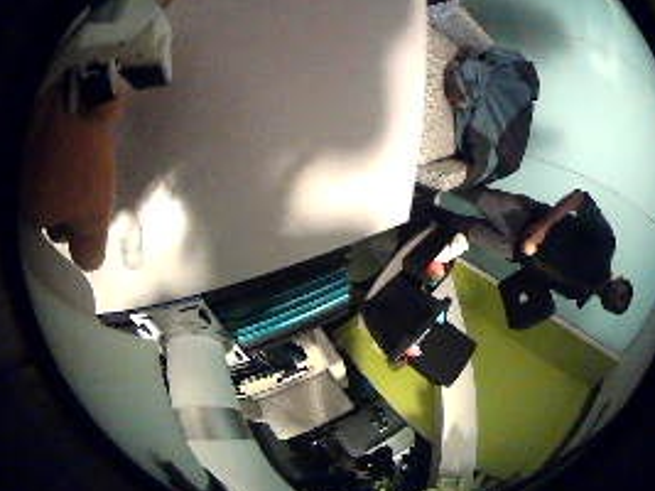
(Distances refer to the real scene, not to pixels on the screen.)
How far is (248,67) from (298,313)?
348 mm

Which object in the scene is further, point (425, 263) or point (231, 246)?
point (425, 263)

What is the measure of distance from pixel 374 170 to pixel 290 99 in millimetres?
122

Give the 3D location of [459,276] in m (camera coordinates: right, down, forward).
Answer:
(1.375, 0.387, 1.661)

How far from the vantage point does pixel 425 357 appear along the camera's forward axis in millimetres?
754

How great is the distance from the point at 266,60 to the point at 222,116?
0.056 m

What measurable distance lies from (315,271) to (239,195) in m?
0.183

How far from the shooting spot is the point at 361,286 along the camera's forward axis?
169.2cm

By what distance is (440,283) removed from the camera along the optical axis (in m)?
1.121

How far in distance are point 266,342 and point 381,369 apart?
1773mm

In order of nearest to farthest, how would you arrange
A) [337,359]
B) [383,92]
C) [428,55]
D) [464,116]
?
1. [383,92]
2. [428,55]
3. [464,116]
4. [337,359]

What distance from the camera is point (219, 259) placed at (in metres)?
0.167

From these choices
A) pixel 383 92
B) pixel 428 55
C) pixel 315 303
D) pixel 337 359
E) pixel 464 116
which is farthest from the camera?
pixel 337 359

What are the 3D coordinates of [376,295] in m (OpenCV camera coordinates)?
(0.247, 0.267, 0.934)

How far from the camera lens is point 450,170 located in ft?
2.076

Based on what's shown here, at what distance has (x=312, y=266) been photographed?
0.966 feet

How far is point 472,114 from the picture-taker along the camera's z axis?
23.92 inches

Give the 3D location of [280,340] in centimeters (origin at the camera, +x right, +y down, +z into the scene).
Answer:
(-9.4, 18.8, 35.0)

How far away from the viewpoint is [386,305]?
34.40 inches

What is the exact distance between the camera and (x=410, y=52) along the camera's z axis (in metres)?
0.126

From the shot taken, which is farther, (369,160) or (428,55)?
(428,55)

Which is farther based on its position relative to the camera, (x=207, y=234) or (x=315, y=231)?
(x=315, y=231)

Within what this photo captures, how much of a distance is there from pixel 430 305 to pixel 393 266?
0.871ft
